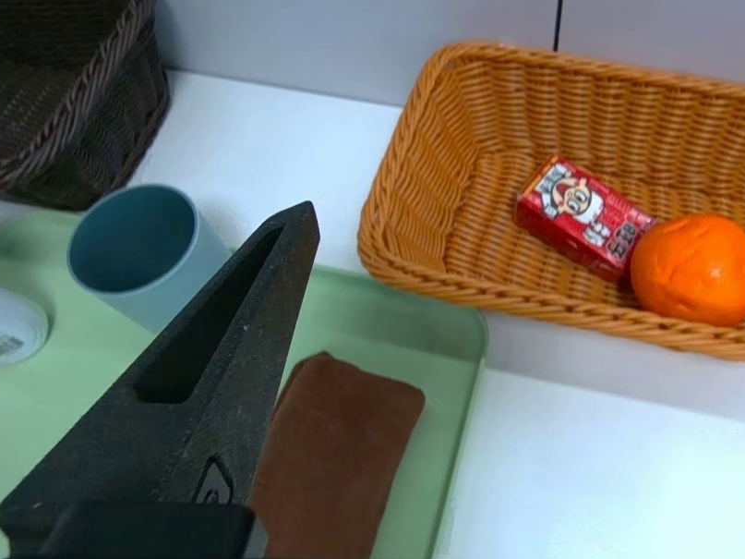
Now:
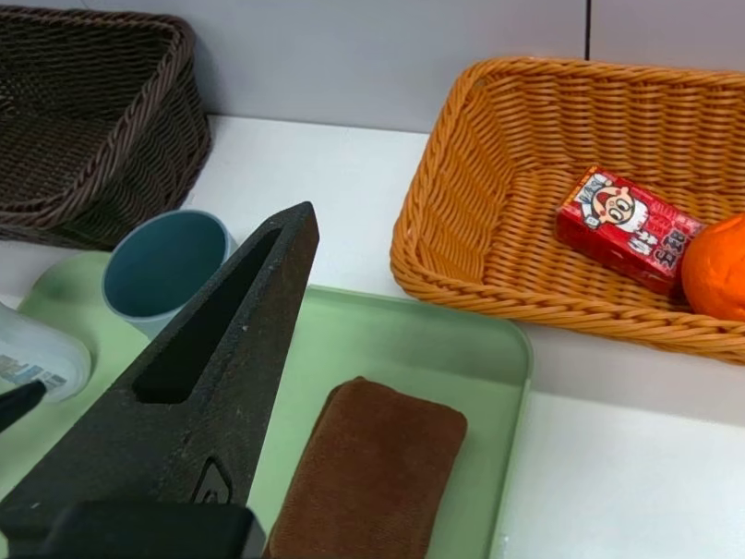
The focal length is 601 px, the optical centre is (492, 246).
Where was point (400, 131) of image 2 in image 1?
[364, 101]
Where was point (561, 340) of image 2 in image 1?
[515, 321]
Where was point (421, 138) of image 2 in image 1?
[386, 111]
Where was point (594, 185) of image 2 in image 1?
[554, 175]
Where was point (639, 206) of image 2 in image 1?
[595, 198]
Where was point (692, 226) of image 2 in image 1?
[643, 221]
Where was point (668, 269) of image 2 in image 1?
[619, 260]
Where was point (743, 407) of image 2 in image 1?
[676, 389]
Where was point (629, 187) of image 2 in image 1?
[587, 178]
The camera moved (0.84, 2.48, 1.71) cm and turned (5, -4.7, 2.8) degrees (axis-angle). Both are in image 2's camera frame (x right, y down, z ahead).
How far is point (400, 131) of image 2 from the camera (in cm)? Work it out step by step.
Match in image 1: (364, 101)
Lens distortion: small
Without the rotation = (364, 101) rotated by (-5, 4.7, -2.8) degrees = (411, 162)
Shift in y = 162 - 131 = 31 px
Pixels from centre = 162 - 246 = -84 px
Depth = (focal length * move down - pixels from centre * move ahead) / shift = (601 * 2.48 - (-84) * 1.71) / 31 = (1490.48 - (-143.64)) / 31 = 1634.12 / 31 = 52.7 cm
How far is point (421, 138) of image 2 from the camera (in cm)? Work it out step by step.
Match in image 1: (386, 111)
Lens distortion: small
Without the rotation = (386, 111) rotated by (-5, 4.7, -2.8) degrees = (432, 170)
Shift in y = 170 - 138 = 32 px
Pixels from centre = 170 - 246 = -76 px
Depth = (focal length * move down - pixels from centre * move ahead) / shift = (601 * 2.48 - (-76) * 1.71) / 32 = (1490.48 - (-129.96)) / 32 = 1620.44 / 32 = 50.6 cm
